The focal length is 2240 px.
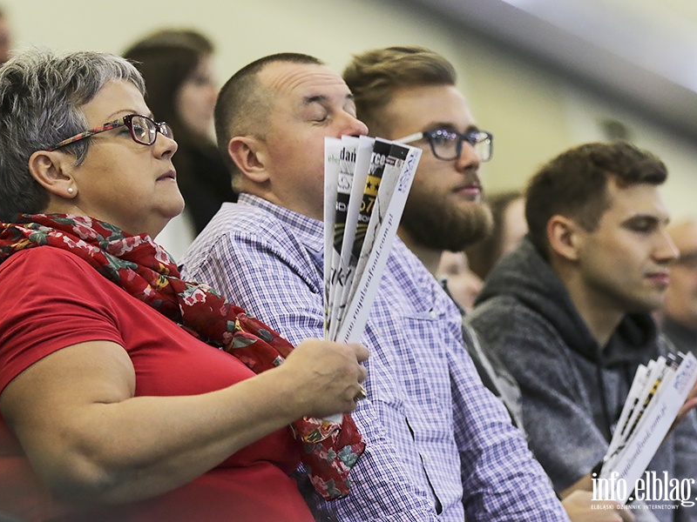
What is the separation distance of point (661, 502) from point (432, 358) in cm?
173

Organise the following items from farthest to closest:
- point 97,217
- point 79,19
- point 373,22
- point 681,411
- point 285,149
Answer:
point 373,22
point 79,19
point 681,411
point 285,149
point 97,217

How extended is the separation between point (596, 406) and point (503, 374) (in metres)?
0.46

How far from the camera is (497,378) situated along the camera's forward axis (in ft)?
19.2

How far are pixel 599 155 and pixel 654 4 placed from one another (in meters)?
6.06

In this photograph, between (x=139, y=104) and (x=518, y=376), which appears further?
(x=518, y=376)

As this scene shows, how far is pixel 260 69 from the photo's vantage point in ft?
16.1

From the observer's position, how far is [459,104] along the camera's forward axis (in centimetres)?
614

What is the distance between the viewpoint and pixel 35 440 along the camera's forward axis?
282 cm

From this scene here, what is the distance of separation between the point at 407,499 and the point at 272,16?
20.8ft

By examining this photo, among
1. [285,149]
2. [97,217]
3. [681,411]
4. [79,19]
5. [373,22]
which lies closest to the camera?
[97,217]

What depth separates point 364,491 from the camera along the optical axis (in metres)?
3.76

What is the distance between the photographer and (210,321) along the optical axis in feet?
11.5

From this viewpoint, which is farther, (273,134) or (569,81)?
(569,81)

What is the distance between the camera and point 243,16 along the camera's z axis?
9.64 m

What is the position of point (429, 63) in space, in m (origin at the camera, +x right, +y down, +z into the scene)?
(0.23, -0.55, 6.29)

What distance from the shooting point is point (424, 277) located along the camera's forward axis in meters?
5.13

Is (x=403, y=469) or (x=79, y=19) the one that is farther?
(x=79, y=19)

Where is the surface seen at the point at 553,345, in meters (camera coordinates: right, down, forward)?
(0.57, 0.24, 6.25)

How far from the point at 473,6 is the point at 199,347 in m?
8.44

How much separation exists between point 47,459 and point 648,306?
4055 mm

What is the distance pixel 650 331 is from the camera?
6.95m

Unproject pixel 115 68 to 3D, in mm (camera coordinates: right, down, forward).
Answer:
(-396, -328, 3801)
